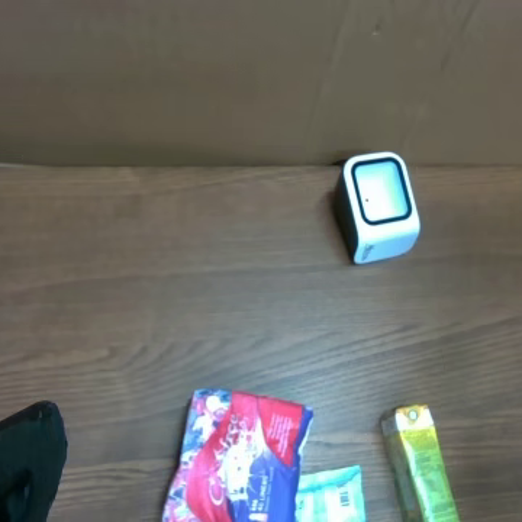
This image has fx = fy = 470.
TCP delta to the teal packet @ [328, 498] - 2 centimeters right, 36 centimeters down and 26 centimeters forward
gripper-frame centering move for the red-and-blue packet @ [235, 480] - 6 centimeters left and 30 centimeters down
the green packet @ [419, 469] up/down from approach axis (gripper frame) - 33 centimeters down
